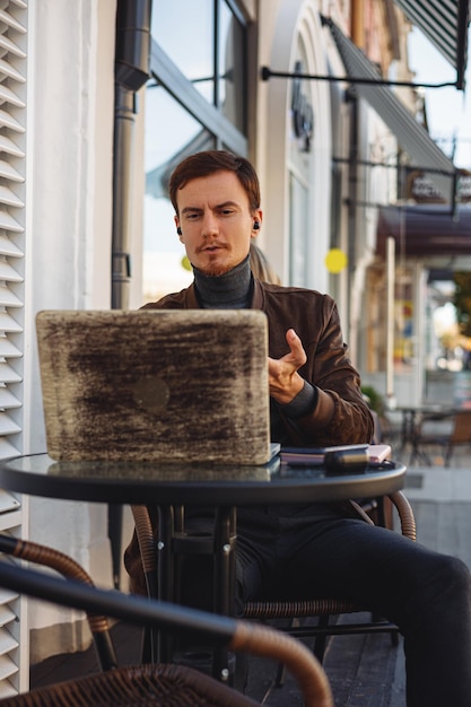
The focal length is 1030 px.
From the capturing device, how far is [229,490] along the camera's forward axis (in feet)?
5.44

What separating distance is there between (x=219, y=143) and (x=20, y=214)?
12.3ft

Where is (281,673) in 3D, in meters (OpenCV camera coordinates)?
(0.16, 1.13, 3.66)

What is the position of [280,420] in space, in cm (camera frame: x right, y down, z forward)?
(11, 17, 259)

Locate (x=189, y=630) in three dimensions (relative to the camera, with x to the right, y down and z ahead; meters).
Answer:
(-0.06, 0.37, 1.38)

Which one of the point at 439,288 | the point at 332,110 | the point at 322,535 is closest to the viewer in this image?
the point at 322,535

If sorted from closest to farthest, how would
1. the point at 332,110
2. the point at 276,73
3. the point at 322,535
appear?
the point at 322,535 → the point at 276,73 → the point at 332,110

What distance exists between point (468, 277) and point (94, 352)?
2930 centimetres

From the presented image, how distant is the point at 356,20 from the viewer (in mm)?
15391

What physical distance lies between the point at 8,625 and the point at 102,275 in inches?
62.4

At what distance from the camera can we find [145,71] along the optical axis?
13.6 feet

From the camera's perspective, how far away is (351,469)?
1.93m

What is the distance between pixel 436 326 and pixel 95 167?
163ft

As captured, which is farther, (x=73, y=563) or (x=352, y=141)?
(x=352, y=141)

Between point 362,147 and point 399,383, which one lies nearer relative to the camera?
point 362,147

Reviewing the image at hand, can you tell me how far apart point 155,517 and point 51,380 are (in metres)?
0.73

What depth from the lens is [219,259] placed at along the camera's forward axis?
2609 millimetres

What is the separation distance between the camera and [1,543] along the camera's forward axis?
195cm

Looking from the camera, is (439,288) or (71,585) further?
(439,288)

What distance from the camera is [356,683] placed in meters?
3.70

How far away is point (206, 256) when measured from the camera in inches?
103

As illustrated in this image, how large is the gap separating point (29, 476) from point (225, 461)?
0.34 metres

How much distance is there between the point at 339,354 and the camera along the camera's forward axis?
8.72 ft
